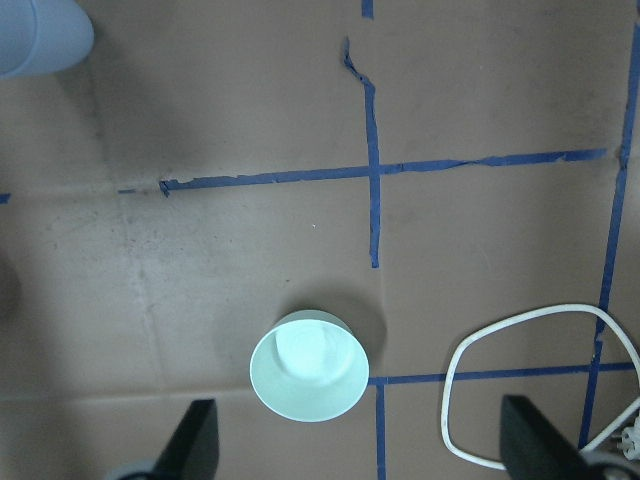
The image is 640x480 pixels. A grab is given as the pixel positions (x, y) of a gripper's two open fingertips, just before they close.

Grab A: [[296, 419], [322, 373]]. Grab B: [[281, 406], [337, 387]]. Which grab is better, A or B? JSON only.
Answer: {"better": "A", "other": "finger_hits_object"}

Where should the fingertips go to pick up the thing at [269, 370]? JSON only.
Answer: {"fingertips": [[244, 352], [278, 354]]}

